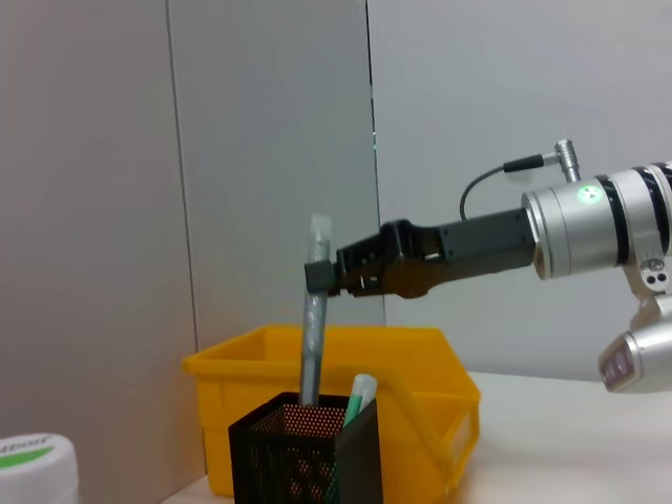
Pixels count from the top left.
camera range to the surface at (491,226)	401 millimetres
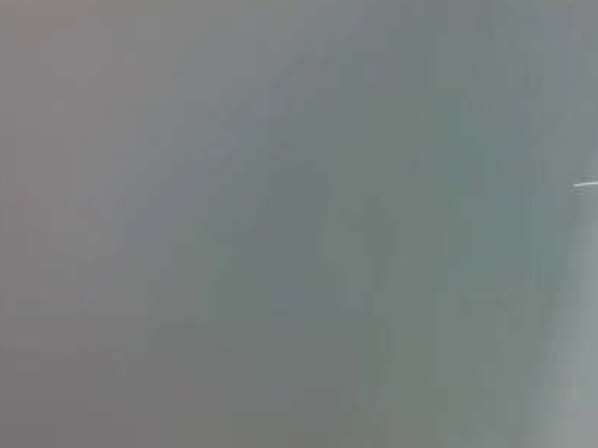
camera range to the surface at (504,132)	643 millimetres
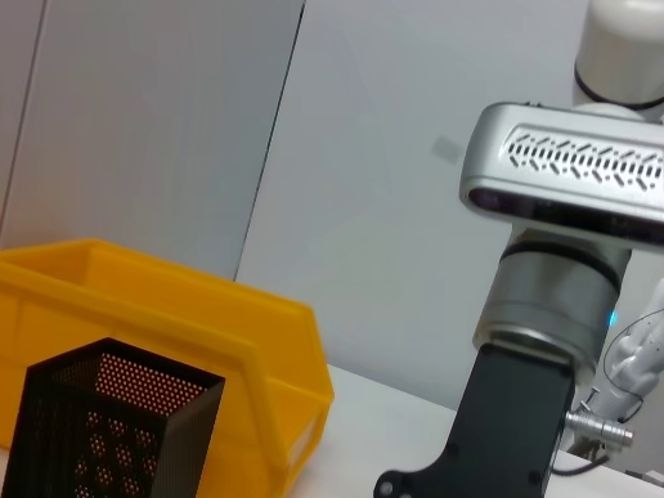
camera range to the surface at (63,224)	594 millimetres
